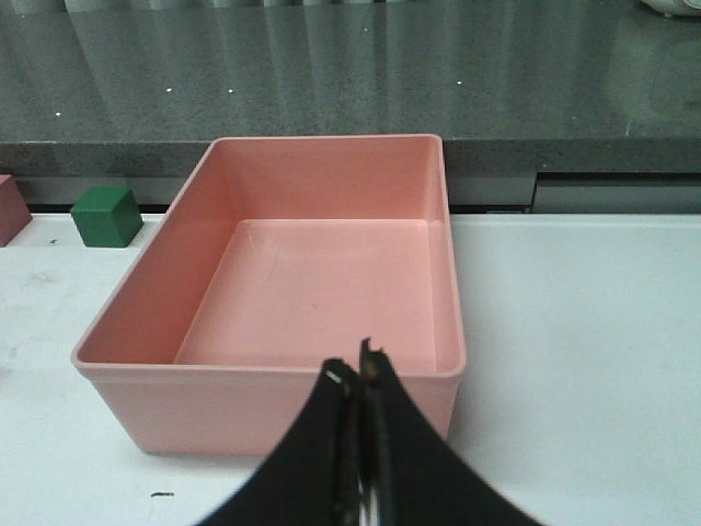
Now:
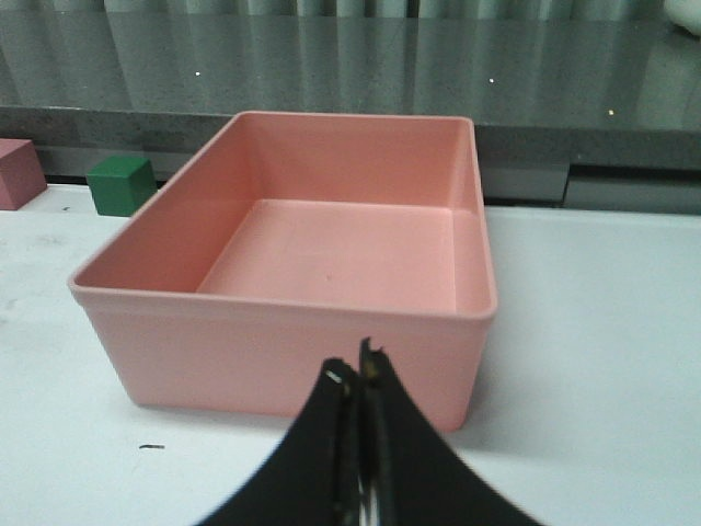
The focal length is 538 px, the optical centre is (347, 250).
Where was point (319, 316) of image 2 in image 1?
[306, 378]
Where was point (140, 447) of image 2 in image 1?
[152, 495]
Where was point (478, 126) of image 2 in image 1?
[446, 141]
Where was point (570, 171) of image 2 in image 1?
[537, 178]
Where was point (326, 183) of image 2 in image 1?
[305, 202]
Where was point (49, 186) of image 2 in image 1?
[33, 216]
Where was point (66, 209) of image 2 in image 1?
[53, 242]
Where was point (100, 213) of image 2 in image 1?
[87, 245]
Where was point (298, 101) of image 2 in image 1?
[272, 120]
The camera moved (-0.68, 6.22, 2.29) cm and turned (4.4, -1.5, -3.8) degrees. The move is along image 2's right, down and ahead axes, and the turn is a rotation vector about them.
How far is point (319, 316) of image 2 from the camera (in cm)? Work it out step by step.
Same point in image 1: (306, 378)
Lens distortion: small
Without the rotation = (306, 378) rotated by (-4.4, 1.5, 3.8) degrees = (309, 420)
Parallax in y = 420 - 316 = 104 px
Pixels from centre = 420 - 250 = 170 px
Depth = (focal length * move down - pixels from centre * move ahead) / parallax = (538 * 6.22 - 170 * 2.29) / 104 = (3346.36 - 389.3) / 104 = 2957.06 / 104 = 28.4 cm
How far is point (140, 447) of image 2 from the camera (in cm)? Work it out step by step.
Same point in image 1: (152, 495)
Lens distortion: small
Without the rotation = (152, 495) rotated by (-4.4, 1.5, 3.8) degrees = (143, 530)
Parallax in y = 530 - 447 = 83 px
Pixels from centre = 530 - 250 = 280 px
Depth = (focal length * move down - pixels from centre * move ahead) / parallax = (538 * 6.22 - 280 * 2.29) / 83 = (3346.36 - 641.2) / 83 = 2705.16 / 83 = 32.6 cm
